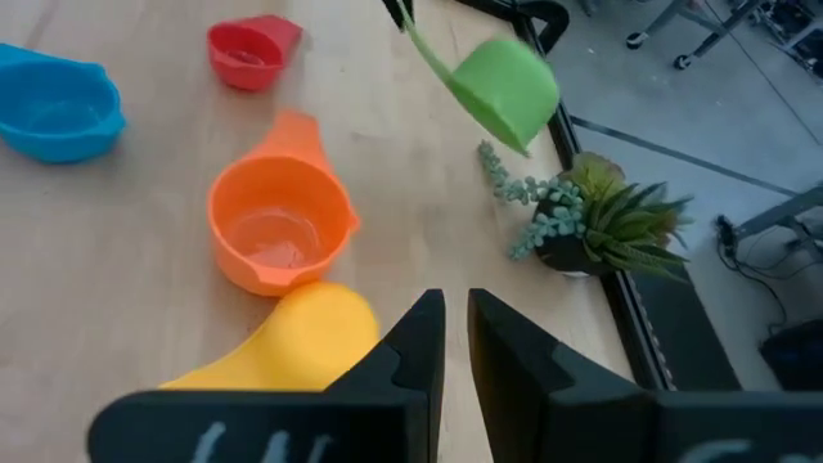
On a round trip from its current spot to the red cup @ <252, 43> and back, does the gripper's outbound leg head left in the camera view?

Yes.

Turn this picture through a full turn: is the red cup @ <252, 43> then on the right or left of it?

Left.

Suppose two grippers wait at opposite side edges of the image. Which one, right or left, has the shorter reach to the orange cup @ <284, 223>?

Left.

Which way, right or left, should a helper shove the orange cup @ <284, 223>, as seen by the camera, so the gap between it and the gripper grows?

Left.

